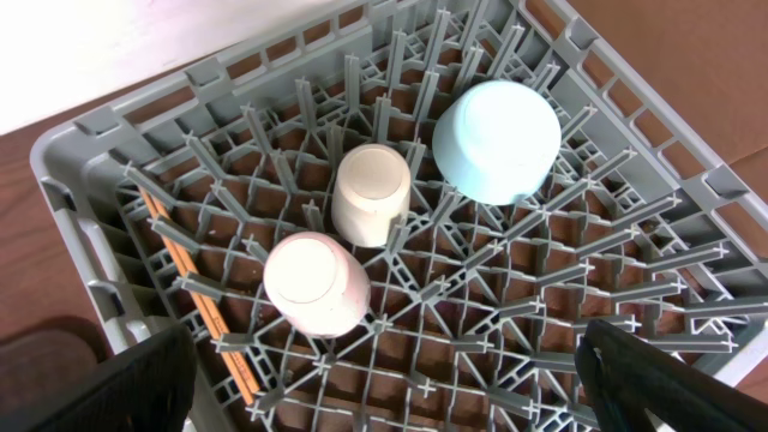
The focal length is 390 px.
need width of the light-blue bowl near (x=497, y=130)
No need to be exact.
The light-blue bowl near (x=497, y=130): about 4 inches.
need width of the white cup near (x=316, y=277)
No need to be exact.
The white cup near (x=316, y=277): about 2 inches.
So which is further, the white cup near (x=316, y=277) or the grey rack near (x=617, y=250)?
My answer is the grey rack.
